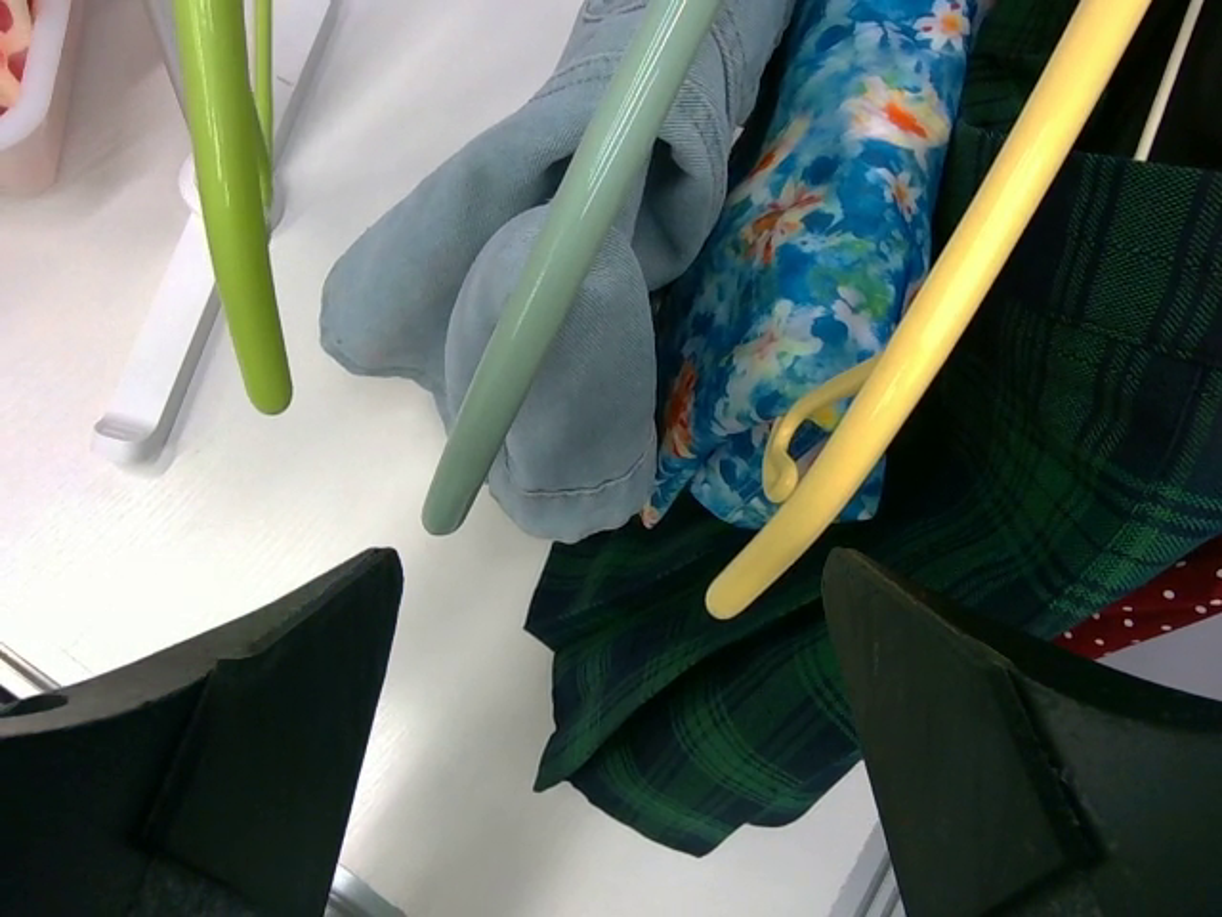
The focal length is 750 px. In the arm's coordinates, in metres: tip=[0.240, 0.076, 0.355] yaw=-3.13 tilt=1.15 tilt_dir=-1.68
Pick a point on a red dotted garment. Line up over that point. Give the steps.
Red dotted garment: pixel (1180, 597)
Where the gripper would land: (470, 638)
Gap right in the picture ~ 0.235 m
Gap up in the picture ~ 0.004 m
Picture right, in the arm's axes = (cos(yaw), sin(yaw)) = (cos(-3.13), sin(-3.13)) = (-1.000, -0.012)
Picture up, in the arm's axes = (-sin(yaw), cos(yaw)) = (0.012, -1.000)
Move = gap right * picture right + gap up * picture up = 0.235 * (-1.000, -0.012) + 0.004 * (0.012, -1.000) = (-0.235, -0.007) m
New position = tip + move = (0.240, 0.076) + (-0.235, -0.007) = (0.005, 0.069) m
Distance to move = sqrt((-0.235)**2 + (-0.007)**2) = 0.235 m
Lined up before moving (within 0.02 m)? 0.235 >= 0.02, so no
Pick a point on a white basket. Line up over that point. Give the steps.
White basket: pixel (31, 125)
Where the gripper would land: (470, 638)
Gap right in the picture ~ -0.237 m
Gap up in the picture ~ 0.243 m
Picture right, in the arm's axes = (cos(yaw), sin(yaw)) = (cos(-3.13), sin(-3.13)) = (-1.000, -0.012)
Picture up, in the arm's axes = (-sin(yaw), cos(yaw)) = (0.012, -1.000)
Move = gap right * picture right + gap up * picture up = -0.237 * (-1.000, -0.012) + 0.243 * (0.012, -1.000) = (0.240, -0.240) m
New position = tip + move = (0.240, 0.076) + (0.240, -0.240) = (0.480, -0.164) m
Distance to move = sqrt(0.240**2 + (-0.240)**2) = 0.339 m
Lined up before moving (within 0.02 m)? 0.339 >= 0.02, so no
